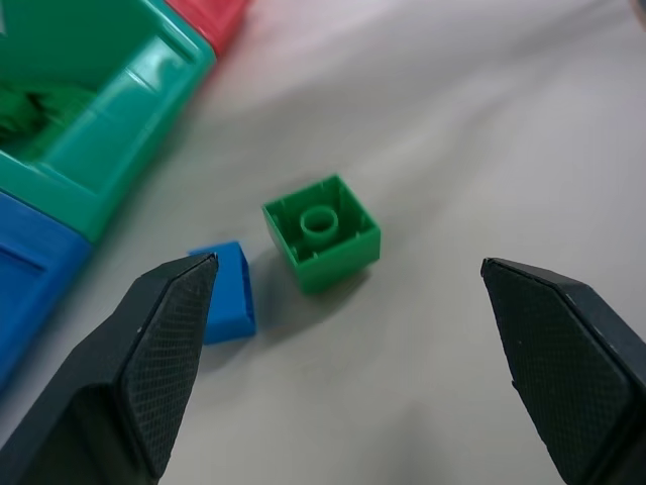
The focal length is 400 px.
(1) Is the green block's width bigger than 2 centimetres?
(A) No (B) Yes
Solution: (B) Yes
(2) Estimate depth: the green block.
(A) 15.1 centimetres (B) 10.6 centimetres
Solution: (A) 15.1 centimetres
